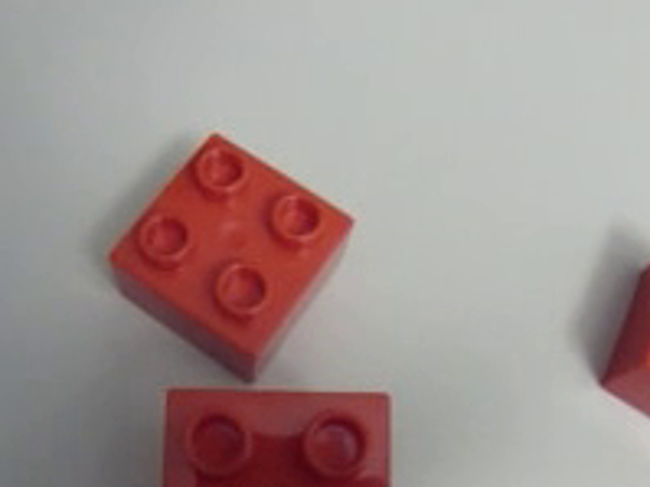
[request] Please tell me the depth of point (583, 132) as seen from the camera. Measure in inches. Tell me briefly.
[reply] About 6.8 inches.
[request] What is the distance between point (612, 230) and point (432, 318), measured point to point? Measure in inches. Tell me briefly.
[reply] It comes to 2.0 inches.
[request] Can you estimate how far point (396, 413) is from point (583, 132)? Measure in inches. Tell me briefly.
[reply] They're about 3.3 inches apart.
